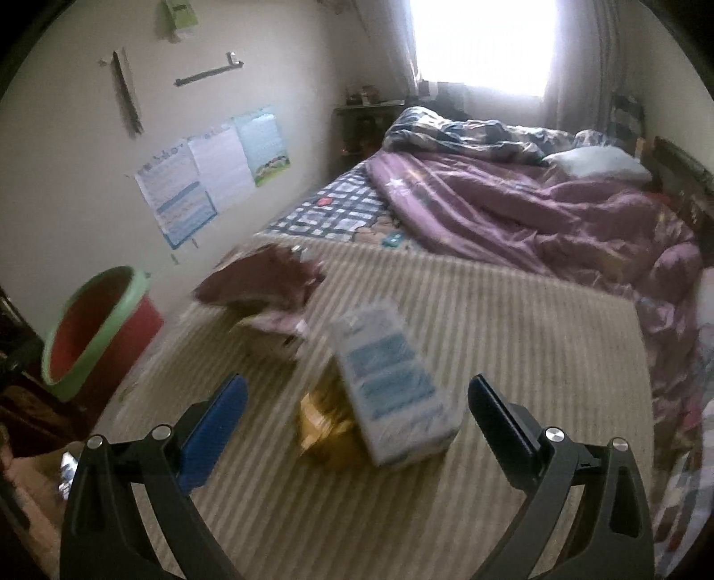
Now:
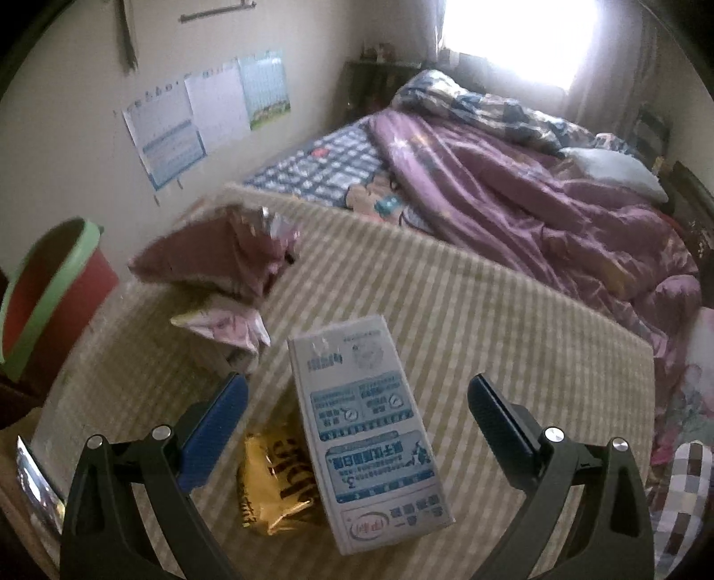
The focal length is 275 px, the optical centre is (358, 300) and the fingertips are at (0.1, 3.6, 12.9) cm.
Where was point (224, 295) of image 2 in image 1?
[272, 307]
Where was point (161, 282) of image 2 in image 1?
[218, 305]
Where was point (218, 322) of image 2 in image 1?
[274, 319]
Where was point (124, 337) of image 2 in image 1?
[183, 354]
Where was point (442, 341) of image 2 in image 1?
[442, 321]
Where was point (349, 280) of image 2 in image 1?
[365, 289]
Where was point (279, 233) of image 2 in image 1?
[309, 260]
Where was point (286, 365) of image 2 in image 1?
[325, 350]
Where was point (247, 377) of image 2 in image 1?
[295, 362]
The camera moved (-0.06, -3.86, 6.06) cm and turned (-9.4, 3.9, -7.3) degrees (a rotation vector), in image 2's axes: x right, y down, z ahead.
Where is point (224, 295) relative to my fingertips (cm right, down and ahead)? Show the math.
Same point in image 1: (272, 307)
Lens distortion: small
With the camera's turn undone = (272, 307) rotated by (9.4, -3.9, 7.3) degrees = (252, 249)
Shift in y = 249 − 295 = -46 px
Pixels from centre = 249 − 300 = -51 px
Depth = (focal length × move down − pixels from centre × move ahead) / shift = (275 × (-3.86) − (-51) × 6.06) / (-46) = (-1061.5 − (-309.06)) / (-46) = -752.44 / (-46) = 16.4 cm
Right of the camera ≈ -8.8 cm
Down from the camera ≈ -0.4 cm
From the fingertips = (right, down, depth) − fingertips = (-8.8, -0.4, 16.4) − (0.1, 3.6, 12.9) = (-8.9, -4.0, 3.5) cm
Is that point where the fingertips would close? no
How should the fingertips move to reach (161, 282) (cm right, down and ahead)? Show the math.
Same point in image 1: (218, 305)
Lens distortion: significant, but it mostly cancels in the depth
With the camera's turn undone = (218, 305) rotated by (9.4, -3.9, 7.3) degrees = (195, 239)
Shift in y = 239 − 282 = -43 px
Pixels from centre = 239 − 300 = -61 px
Depth = (focal length × move down − pixels from centre × move ahead) / shift = (275 × (-3.86) − (-61) × 6.06) / (-43) = (-1061.5 − (-369.66)) / (-43) = -691.84 / (-43) = 16.1 cm
Right of the camera ≈ -14.3 cm
Down from the camera ≈ -1.3 cm
From the fingertips = (right, down, depth) − fingertips = (-14.3, -1.3, 16.1) − (0.1, 3.6, 12.9) = (-14.4, -4.9, 3.2) cm
Is that point where the fingertips would close? no
